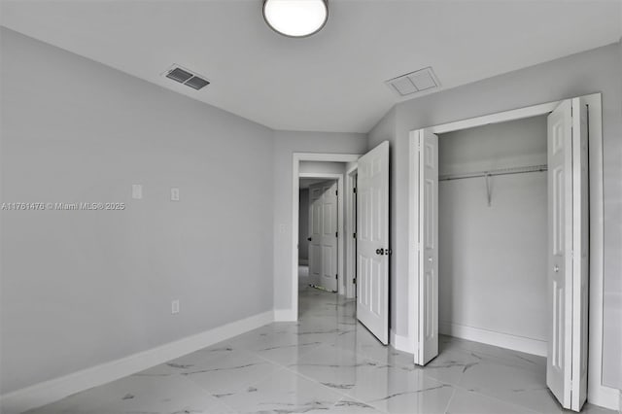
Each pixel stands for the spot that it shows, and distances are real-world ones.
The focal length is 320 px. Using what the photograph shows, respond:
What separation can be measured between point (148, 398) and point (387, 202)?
2.63m

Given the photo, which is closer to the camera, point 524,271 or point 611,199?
point 611,199

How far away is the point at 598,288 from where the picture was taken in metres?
2.21

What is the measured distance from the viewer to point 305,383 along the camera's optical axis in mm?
2529

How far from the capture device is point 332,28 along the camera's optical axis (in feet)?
6.62

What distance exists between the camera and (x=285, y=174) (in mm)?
4203

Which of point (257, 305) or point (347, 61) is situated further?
point (257, 305)

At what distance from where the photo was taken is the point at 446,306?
11.9 feet

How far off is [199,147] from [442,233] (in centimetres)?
282

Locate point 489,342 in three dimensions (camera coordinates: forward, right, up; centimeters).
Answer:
(333, 185, -141)

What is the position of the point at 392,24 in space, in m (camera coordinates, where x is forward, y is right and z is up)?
(1.98, 0.50, 1.13)

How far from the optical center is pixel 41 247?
2.20m

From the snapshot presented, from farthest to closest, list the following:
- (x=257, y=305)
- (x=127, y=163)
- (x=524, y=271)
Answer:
(x=257, y=305)
(x=524, y=271)
(x=127, y=163)

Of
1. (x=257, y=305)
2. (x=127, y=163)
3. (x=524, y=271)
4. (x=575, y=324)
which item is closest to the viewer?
(x=575, y=324)

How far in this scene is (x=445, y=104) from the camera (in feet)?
9.80

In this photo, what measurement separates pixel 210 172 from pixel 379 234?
6.31 feet

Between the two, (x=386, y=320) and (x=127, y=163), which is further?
(x=386, y=320)

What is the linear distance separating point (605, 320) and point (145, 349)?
3509mm

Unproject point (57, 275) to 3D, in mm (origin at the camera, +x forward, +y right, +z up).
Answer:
(2266, -1788, -484)

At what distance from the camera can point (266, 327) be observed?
3848 mm

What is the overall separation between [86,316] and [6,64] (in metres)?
1.79

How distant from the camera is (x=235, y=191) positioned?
3.66m

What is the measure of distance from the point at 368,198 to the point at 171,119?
2.27 metres
